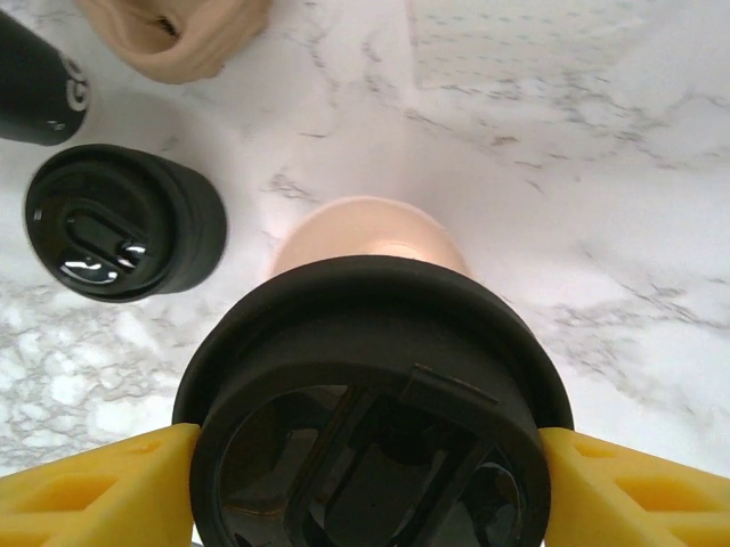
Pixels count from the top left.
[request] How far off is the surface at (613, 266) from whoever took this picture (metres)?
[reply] 0.264 m
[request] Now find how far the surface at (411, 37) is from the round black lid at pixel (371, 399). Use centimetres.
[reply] 26.9 cm
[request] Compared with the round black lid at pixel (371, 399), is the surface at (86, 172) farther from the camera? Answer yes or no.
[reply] yes
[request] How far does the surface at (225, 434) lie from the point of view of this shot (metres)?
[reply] 0.081 m
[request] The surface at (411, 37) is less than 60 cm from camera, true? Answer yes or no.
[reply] yes
